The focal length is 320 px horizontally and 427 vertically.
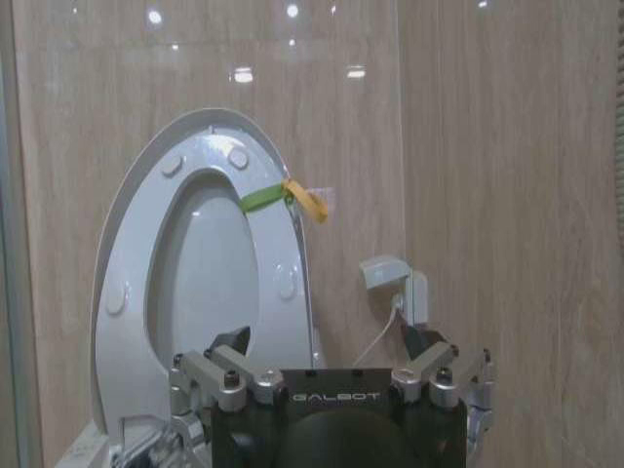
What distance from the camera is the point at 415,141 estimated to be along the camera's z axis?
829 millimetres

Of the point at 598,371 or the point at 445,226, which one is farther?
the point at 445,226

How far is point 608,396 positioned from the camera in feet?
1.07

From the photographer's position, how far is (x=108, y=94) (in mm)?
868

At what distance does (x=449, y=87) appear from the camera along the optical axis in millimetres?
636

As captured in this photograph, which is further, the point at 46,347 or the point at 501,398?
the point at 46,347

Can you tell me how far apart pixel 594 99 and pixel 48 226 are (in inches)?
46.92

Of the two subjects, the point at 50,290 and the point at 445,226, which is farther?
the point at 50,290

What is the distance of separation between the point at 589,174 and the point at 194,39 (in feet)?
2.99

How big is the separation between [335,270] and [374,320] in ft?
0.53

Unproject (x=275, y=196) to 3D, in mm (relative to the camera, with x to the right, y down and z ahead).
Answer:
(-77, -60, 591)

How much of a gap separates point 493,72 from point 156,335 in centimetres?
66.8

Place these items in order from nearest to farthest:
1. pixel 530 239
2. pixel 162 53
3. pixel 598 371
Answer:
pixel 598 371
pixel 530 239
pixel 162 53

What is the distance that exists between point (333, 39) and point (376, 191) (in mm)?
351

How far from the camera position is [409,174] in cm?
89.1

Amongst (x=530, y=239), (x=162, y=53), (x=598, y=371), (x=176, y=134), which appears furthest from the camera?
(x=162, y=53)

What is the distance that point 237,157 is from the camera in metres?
0.61

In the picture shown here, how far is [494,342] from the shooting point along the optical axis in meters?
0.52

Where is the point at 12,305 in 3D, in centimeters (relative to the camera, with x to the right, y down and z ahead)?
(-82.9, 13.7, 84.2)

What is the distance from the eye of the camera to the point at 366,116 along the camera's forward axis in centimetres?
92.0

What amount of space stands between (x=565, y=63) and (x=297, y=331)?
46.0 centimetres

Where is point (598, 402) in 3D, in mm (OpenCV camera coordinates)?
(308, 134, 340)

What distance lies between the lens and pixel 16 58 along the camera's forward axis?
846mm
